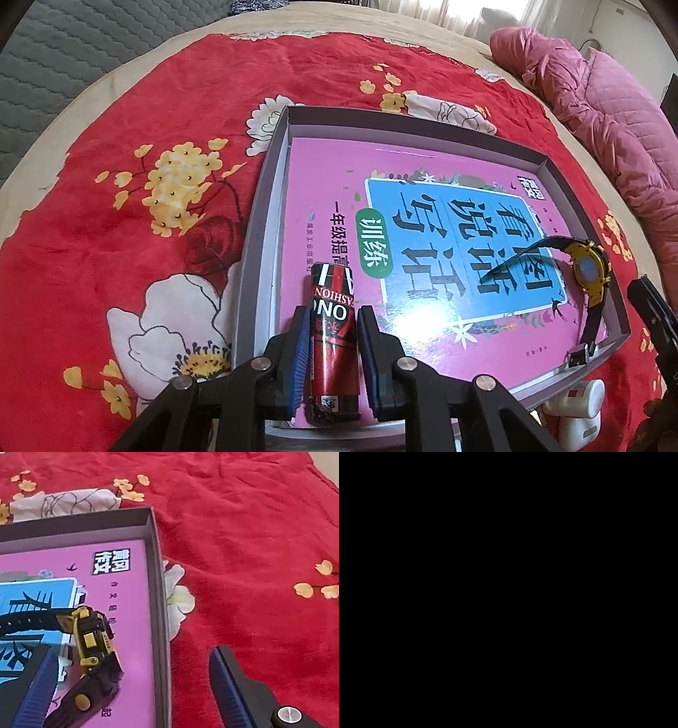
What's the distance to the book located at x=110, y=711 from the camera position in centimeters?
Answer: About 16.6cm
Which has the larger distance to the camera, the surface at x=189, y=477 or the red cloth located at x=248, y=521?
Answer: The surface at x=189, y=477
What is the depth separation between the surface at x=191, y=726 and the surface at x=119, y=650, the farther of the two in centimeters?
Answer: About 3.8cm
The surface at x=7, y=592 or the surface at x=118, y=727: which one is nearer the camera?
Answer: The surface at x=118, y=727
Estimate depth: the surface at x=43, y=536. [centimeters]
Answer: About 28.7cm
How far away does the surface at x=151, y=557 sit from the point where this was shot in centimeters?
Answer: About 26.0cm
Distance between the book located at x=110, y=711 and the red cloth located at x=248, y=521 please
[centimeters]
Answer: About 23.4cm
